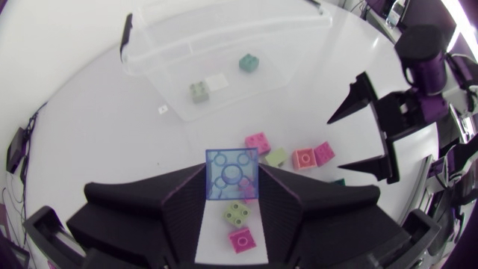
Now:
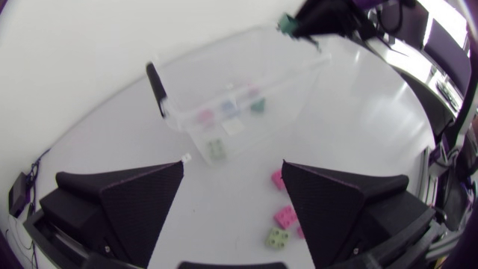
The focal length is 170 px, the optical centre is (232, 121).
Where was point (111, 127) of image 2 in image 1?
[103, 76]
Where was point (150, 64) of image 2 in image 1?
[130, 15]
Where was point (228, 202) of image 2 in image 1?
[193, 160]
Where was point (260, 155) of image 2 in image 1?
[238, 116]
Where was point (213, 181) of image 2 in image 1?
[184, 136]
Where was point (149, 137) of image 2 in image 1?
[133, 86]
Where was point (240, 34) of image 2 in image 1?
out of view
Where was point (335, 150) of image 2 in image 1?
[327, 129]
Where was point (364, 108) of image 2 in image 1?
hidden
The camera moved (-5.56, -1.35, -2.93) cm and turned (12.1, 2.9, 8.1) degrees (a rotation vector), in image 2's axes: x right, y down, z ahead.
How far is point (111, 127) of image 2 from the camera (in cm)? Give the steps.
In image 1: (103, 76)
Lens distortion: too large to triangulate
Depth ≈ 39.5 cm
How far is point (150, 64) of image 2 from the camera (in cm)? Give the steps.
In image 1: (130, 15)
Lens distortion: too large to triangulate
Depth ≈ 23.3 cm
